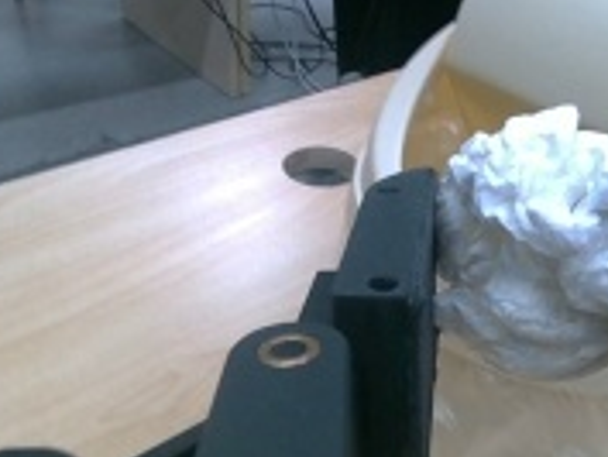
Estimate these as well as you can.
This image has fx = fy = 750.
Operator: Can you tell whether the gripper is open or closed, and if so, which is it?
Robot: It can't be told for certain, because only one of its fingers is clearly in view.
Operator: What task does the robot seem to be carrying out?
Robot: Moving a crumpled white wad
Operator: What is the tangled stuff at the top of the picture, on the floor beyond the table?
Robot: Cables
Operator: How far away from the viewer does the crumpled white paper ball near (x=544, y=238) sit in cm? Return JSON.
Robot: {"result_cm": 8.7}
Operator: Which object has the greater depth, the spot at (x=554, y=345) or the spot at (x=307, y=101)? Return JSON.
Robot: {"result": "spot at (x=307, y=101)"}
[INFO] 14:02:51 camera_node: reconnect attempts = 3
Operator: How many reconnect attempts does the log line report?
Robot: 3 attempts
